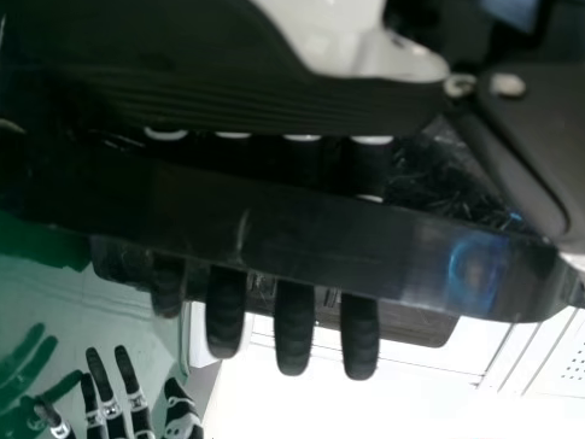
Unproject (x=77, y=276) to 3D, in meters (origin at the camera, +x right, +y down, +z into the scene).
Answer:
(-0.147, 0.039, 0.301)

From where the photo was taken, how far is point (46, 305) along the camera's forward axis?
0.26 meters

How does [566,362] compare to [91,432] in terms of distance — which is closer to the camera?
[91,432]

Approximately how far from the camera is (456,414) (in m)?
0.76

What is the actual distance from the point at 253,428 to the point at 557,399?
0.56 meters

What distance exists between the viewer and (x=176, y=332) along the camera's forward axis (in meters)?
0.61

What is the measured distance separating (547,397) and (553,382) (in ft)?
0.12

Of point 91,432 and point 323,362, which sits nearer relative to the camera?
point 91,432

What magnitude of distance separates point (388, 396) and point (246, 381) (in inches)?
9.41

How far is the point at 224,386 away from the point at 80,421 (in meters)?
0.44

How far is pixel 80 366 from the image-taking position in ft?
1.08

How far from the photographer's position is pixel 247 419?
781mm

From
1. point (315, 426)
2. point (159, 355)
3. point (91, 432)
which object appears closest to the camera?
point (91, 432)

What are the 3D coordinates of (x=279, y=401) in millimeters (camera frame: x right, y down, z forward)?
(-21, 309, 765)

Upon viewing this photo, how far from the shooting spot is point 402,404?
75.2 centimetres

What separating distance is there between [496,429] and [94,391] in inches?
29.99

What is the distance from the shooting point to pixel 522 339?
2.226 ft

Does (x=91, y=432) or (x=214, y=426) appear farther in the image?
(x=214, y=426)

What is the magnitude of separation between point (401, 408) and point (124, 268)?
621mm

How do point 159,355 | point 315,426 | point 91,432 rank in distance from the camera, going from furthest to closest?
point 315,426 > point 159,355 > point 91,432

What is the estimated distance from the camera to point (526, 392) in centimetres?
72.8

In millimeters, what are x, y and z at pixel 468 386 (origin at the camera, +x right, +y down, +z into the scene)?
(295, 275, 723)

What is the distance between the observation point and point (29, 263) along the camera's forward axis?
23.7cm
